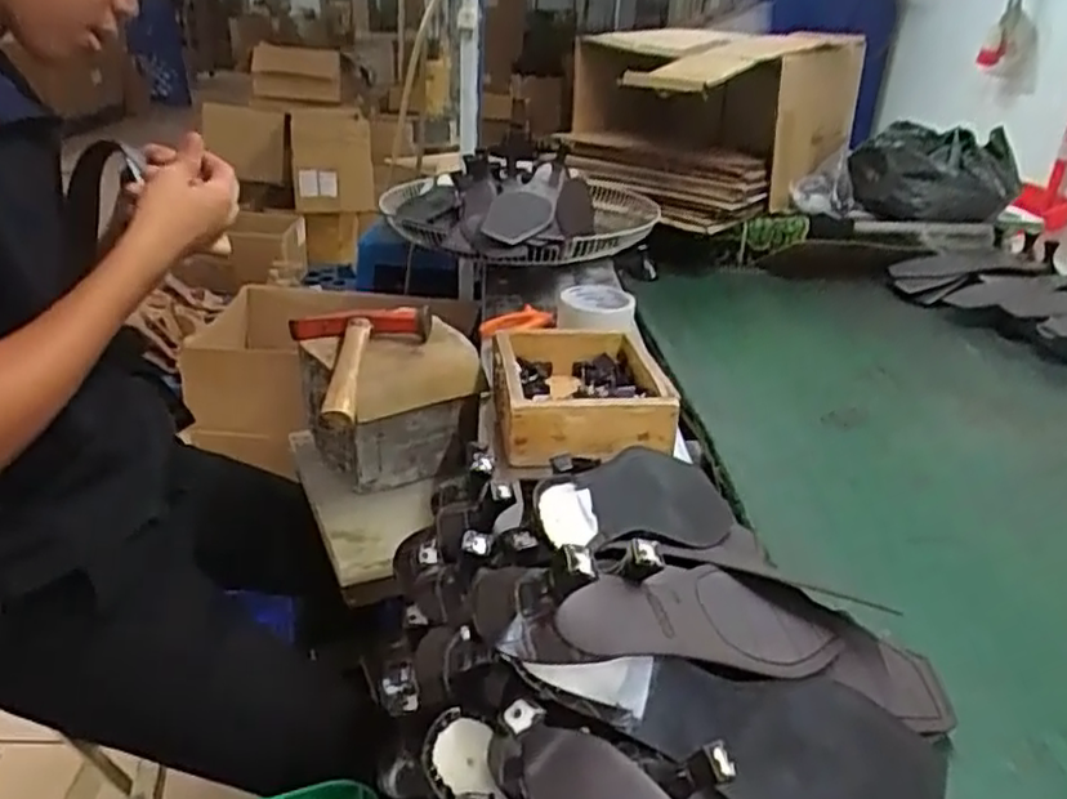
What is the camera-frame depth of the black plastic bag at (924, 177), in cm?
164.3
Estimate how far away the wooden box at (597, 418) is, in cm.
82.3
